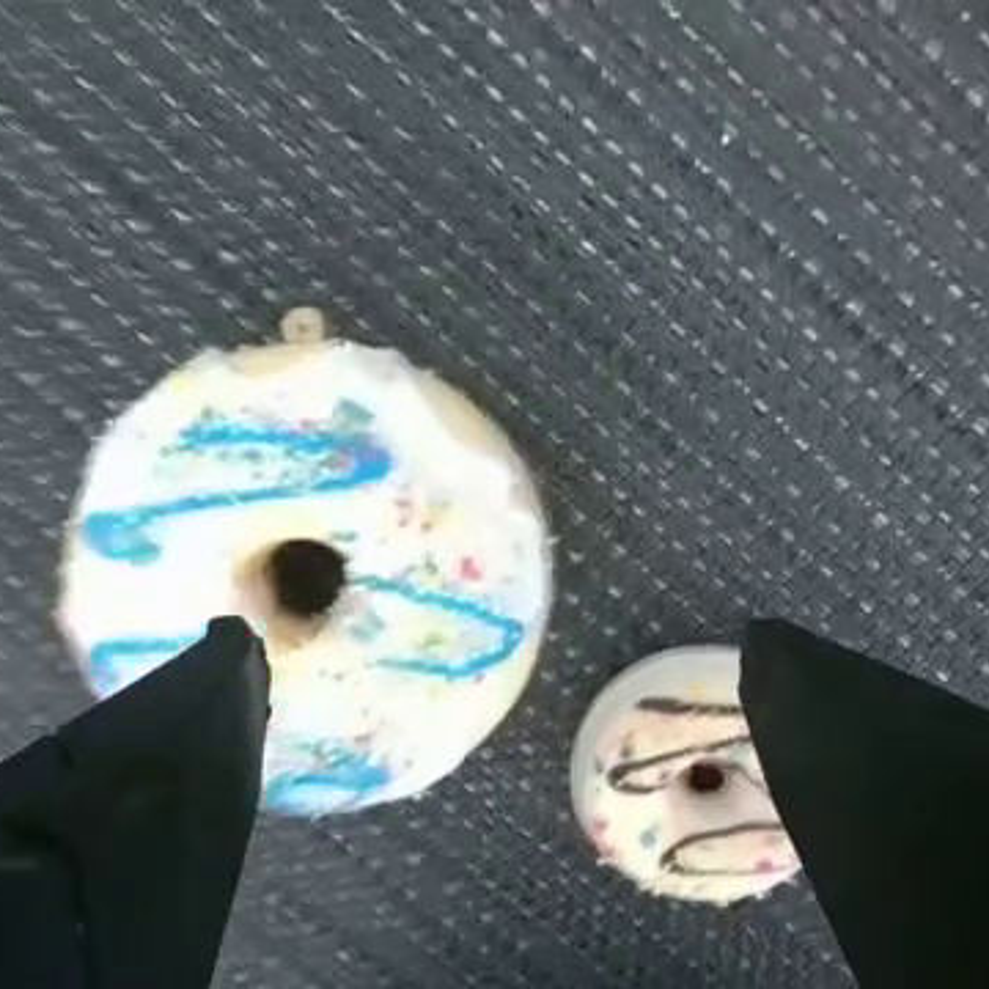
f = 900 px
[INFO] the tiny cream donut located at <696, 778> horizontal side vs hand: right
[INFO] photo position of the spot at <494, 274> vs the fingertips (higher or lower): higher
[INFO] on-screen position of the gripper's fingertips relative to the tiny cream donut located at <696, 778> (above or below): above
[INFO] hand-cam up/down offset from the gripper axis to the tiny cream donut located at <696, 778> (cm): down by 4.3
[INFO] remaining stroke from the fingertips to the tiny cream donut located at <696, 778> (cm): 3.2
